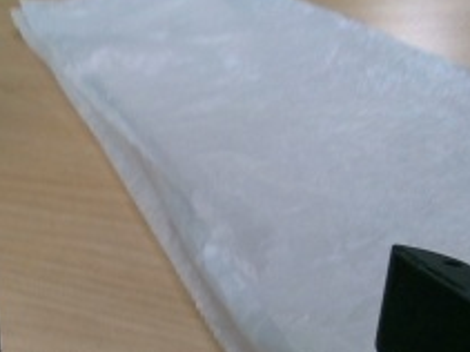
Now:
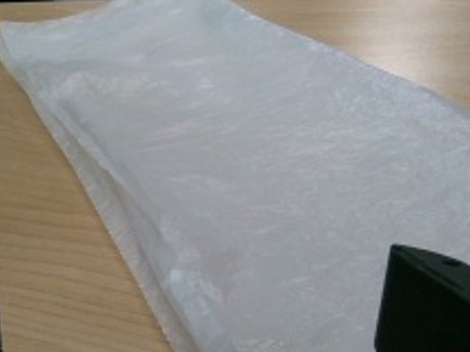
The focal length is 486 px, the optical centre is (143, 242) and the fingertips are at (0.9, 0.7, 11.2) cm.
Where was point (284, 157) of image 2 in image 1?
[315, 135]
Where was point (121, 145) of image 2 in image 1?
[149, 121]
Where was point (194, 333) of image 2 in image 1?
[231, 308]
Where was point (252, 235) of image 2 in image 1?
[285, 212]
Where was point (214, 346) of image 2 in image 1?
[251, 321]
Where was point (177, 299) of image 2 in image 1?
[212, 275]
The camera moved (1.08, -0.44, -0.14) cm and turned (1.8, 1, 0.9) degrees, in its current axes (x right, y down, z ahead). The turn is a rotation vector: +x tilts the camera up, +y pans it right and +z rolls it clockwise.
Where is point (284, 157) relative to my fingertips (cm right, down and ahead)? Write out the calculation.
Same point in image 1: (315, 135)
Lens distortion: small
Corrected for the turn = (315, 135) rotated by (-1.8, -1, -0.9) degrees = (303, 149)
Shift in x = 303 - 284 = 19 px
Pixels from centre = 303 - 143 = 160 px
Depth = (focal length * move right - pixels from centre * move ahead) / shift = (486 * 1.08 - 160 * (-0.14)) / 19 = (524.88 - (-22.4)) / 19 = 547.28 / 19 = 28.8 cm
Right of the camera = (x - centre x) * depth / focal length = (284 - 143) * 28.8 / 486 = 8.4 cm
Down from the camera = (y - centre y) * depth / focal length = (157 - 242) * 28.8 / 486 = -5.0 cm
From the fingertips = (right, down, depth) - fingertips = (8.4, -5.0, 28.8) - (0.9, 0.7, 11.2) = (7.5, -5.7, 17.6) cm
Would closing now pinch that exact spot? no
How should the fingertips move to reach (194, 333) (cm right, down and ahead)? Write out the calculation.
Same point in image 1: (231, 308)
Lens distortion: small
Corrected for the turn = (231, 308) rotated by (-1.8, -1, -0.9) degrees = (224, 322)
Shift in x = 224 - 194 = 30 px
Pixels from centre = 224 - 143 = 81 px
Depth = (focal length * move right - pixels from centre * move ahead) / shift = (486 * 1.08 - 81 * (-0.14)) / 30 = (524.88 - (-11.34)) / 30 = 536.22 / 30 = 17.9 cm
Right of the camera = (x - centre x) * depth / focal length = (194 - 143) * 17.9 / 486 = 1.9 cm
Down from the camera = (y - centre y) * depth / focal length = (333 - 242) * 17.9 / 486 = 3.4 cm
From the fingertips = (right, down, depth) - fingertips = (1.9, 3.4, 17.9) - (0.9, 0.7, 11.2) = (1.0, 2.7, 6.7) cm
Would closing now pinch that exact spot? no
